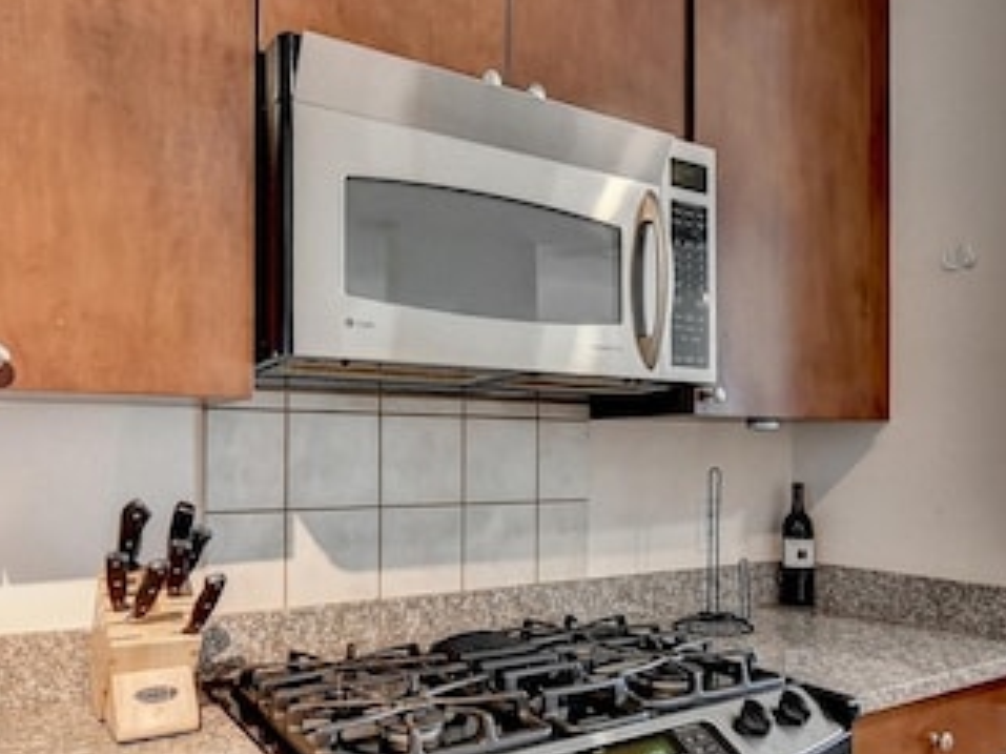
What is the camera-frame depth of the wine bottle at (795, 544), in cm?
225.4
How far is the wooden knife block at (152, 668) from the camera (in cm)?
124.1
